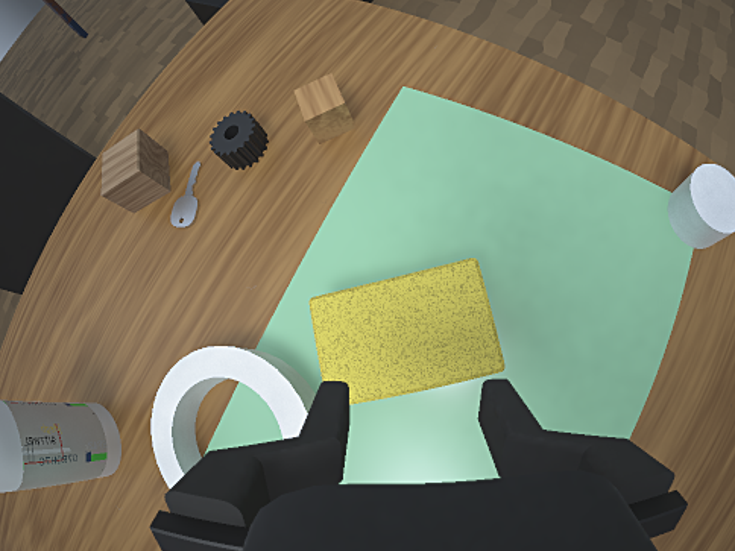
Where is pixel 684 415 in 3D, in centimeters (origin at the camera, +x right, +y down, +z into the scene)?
(17.8, 8.3, 16.8)

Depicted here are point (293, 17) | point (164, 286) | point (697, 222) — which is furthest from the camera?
point (293, 17)

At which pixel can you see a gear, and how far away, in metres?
(242, 144), 0.245 metres

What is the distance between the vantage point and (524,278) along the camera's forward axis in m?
0.207

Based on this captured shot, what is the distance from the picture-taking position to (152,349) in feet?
0.828

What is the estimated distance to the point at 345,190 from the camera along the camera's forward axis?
24.3 centimetres

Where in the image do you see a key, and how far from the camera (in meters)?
[187, 202], 0.268 meters

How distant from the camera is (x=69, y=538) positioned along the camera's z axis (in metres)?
0.237

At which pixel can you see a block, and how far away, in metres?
(324,108), 0.229 metres

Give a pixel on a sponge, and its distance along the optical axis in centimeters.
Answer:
[407, 333], 18.3 centimeters

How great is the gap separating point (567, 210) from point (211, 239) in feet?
0.750

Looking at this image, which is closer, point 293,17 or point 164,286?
point 164,286

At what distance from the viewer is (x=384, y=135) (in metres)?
0.246

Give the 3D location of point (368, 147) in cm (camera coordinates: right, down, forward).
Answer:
(0.0, -8.1, 24.6)

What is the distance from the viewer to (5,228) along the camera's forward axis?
0.976 metres

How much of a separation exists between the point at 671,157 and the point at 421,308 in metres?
0.196

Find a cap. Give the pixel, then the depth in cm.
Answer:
(706, 207), 15.9 cm

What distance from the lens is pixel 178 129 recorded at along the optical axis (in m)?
0.294

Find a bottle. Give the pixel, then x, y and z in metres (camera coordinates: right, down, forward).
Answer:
[23,443], at (-0.205, 0.104, 0.162)

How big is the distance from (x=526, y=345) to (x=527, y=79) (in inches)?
6.93

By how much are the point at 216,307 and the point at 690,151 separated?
0.334 m

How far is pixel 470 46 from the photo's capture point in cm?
25.0

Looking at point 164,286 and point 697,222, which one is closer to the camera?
point 697,222
